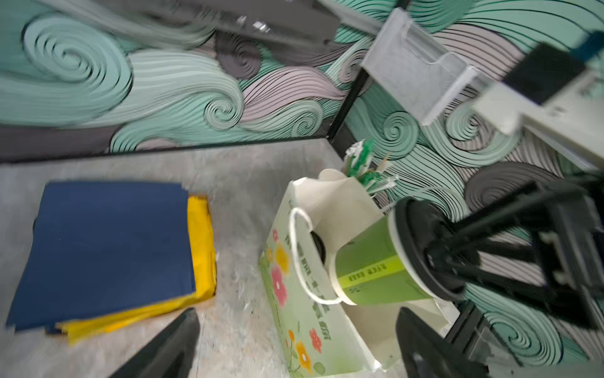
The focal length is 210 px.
Is it the point at [301, 298] or the point at [400, 260] that's farther from the camera?
A) the point at [400, 260] B) the point at [301, 298]
Answer: B)
Is it the point at [149, 243] or the point at [422, 119] that's farther from the camera?
A) the point at [422, 119] B) the point at [149, 243]
Answer: A)
Is it the point at [211, 35] or the point at [304, 338] that's farther from the camera?
A) the point at [304, 338] B) the point at [211, 35]
Answer: B)
Give me the range from the camera to the point at [78, 353].
A) 30.6 centimetres B) 63.2 centimetres
Answer: A)
how far is it the point at [422, 119] to the point at [78, 353]
A) 81.7 centimetres B) 47.4 centimetres
Answer: A)
